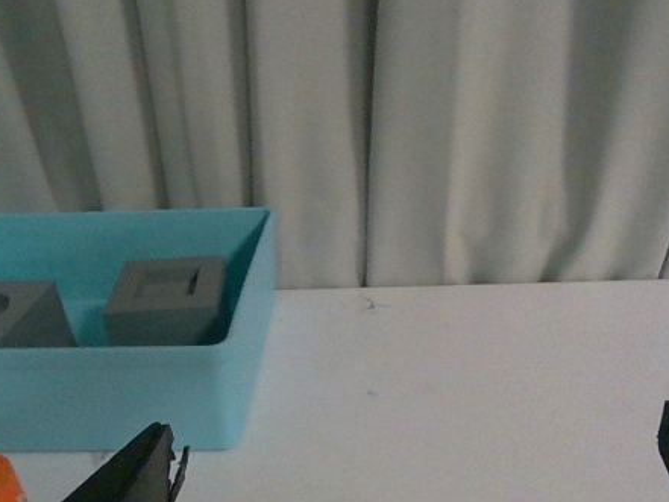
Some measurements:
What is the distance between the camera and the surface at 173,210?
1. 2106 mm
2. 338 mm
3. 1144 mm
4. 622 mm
4. 622 mm
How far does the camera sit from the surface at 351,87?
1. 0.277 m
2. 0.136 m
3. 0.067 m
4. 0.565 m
4. 0.565 m
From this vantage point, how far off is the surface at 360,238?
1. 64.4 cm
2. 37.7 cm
1. 64.4 cm
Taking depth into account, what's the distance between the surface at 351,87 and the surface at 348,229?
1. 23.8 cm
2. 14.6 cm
2. 14.6 cm
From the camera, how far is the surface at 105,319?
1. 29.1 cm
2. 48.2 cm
2. 48.2 cm
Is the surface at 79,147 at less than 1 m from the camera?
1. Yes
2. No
1. Yes
